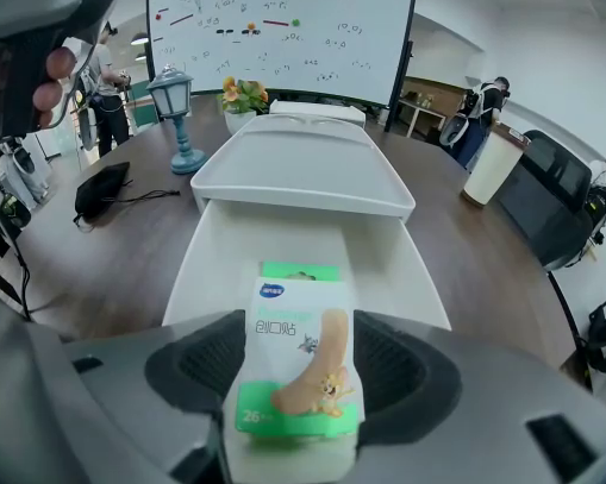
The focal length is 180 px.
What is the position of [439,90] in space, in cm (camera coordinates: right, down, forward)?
(280.7, -296.7, 236.5)

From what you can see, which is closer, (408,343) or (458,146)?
(408,343)

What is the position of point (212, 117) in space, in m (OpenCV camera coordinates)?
(-0.355, -0.483, 0.558)

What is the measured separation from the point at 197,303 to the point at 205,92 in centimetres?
98.8

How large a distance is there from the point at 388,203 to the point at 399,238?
3.1 centimetres

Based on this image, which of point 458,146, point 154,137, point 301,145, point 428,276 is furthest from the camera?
point 458,146

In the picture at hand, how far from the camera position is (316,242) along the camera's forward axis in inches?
7.52

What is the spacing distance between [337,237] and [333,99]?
77.2cm

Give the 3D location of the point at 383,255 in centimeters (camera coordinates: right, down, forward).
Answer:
(7.5, 1.3, 16.0)

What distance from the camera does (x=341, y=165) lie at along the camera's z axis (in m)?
0.17

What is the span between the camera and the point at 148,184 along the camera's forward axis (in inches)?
10.26

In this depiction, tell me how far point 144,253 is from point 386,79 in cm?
96.4

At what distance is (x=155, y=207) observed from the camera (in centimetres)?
22.6

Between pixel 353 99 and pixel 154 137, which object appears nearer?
pixel 154 137

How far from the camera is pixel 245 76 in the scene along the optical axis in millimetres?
580

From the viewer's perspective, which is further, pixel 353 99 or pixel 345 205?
pixel 353 99

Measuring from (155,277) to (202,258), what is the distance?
0.324 feet

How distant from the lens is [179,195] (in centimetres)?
24.7

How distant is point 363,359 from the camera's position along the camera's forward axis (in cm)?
8.2

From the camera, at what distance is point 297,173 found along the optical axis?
155 millimetres

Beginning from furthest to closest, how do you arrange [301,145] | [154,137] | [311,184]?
[154,137], [301,145], [311,184]

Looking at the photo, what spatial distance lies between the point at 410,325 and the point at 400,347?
0.042 ft

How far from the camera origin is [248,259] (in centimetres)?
17.0
